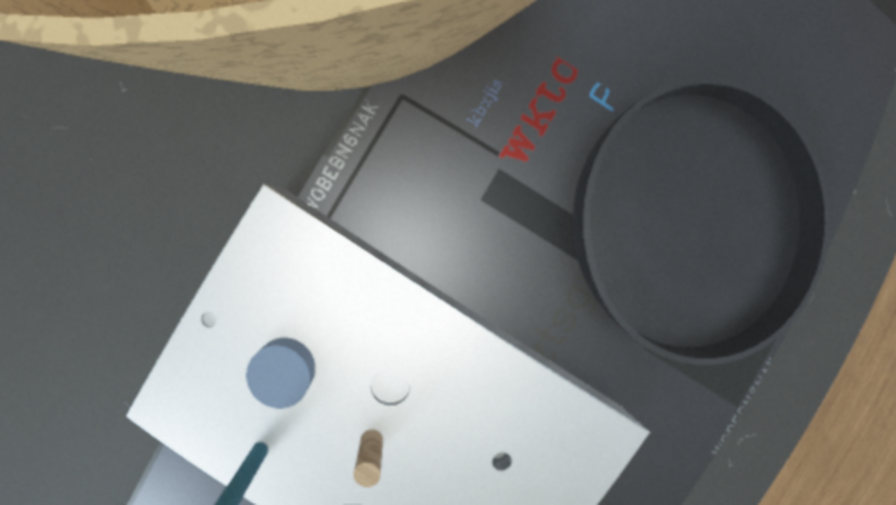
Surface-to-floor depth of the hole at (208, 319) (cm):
0.3 centimeters
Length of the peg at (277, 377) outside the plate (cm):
1.4 centimeters
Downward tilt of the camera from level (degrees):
85 degrees
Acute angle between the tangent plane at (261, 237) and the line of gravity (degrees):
90 degrees
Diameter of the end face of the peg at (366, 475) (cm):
0.8 centimeters
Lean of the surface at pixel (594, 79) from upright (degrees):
90 degrees
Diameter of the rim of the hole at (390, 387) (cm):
1.3 centimeters
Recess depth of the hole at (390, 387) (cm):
0.4 centimeters
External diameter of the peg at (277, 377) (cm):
2.0 centimeters
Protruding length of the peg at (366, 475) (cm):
3.0 centimeters
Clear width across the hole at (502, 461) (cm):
0.7 centimeters
